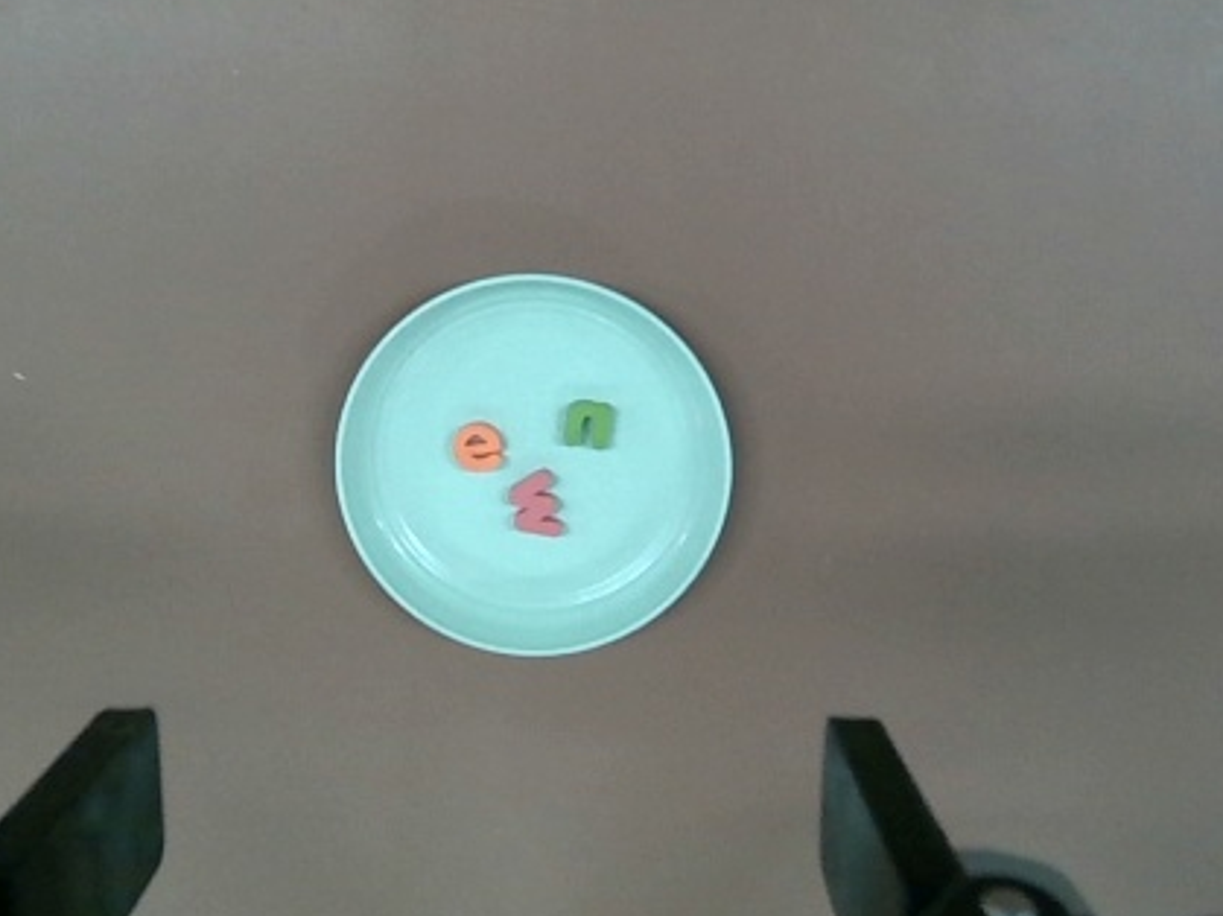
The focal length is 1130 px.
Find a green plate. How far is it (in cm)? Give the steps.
Position in the image: (401, 561)
Edge pixels: (337, 465), (734, 465)
Apparent size = 734 - 337 = 397 px
Actual size ≈ 19.9 cm
Distance = focal length * actual size / apparent size = 1130 * 19.9 / 397 = 56.6 cm
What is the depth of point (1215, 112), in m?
0.551
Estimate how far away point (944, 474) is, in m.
0.584
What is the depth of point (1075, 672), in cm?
59.9
